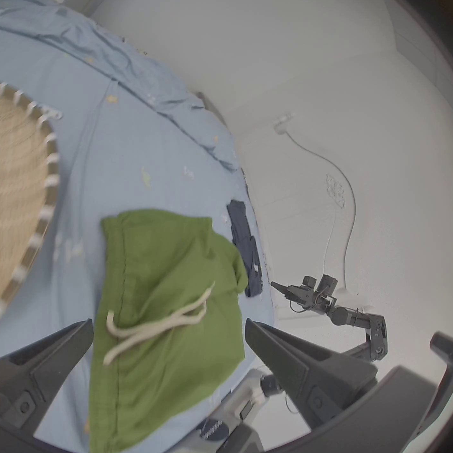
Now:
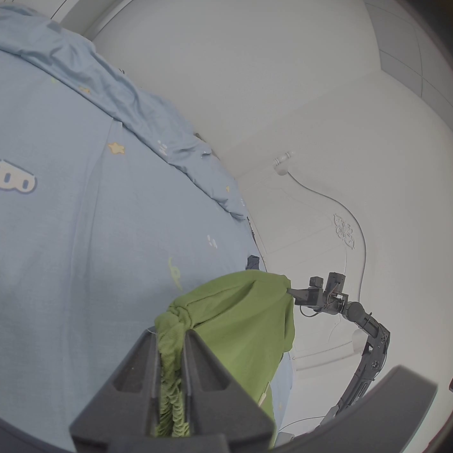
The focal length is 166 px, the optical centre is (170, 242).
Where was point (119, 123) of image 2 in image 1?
[115, 82]
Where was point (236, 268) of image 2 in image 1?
[213, 200]
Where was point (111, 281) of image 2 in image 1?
[101, 165]
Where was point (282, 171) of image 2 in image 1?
[281, 131]
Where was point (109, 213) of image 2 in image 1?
[103, 134]
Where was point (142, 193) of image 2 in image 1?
[128, 127]
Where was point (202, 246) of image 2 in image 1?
[176, 170]
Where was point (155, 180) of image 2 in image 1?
[140, 121]
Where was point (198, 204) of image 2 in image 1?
[181, 144]
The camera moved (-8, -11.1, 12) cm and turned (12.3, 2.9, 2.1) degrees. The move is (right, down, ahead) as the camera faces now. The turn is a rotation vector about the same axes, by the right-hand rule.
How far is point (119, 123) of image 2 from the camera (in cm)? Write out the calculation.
Match in image 1: (115, 82)
Lens distortion: too large to triangulate
Estimated depth ~ 31.1 cm
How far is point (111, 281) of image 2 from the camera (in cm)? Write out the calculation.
Match in image 1: (101, 165)
Lens distortion: too large to triangulate
Estimated depth ~ 15.9 cm
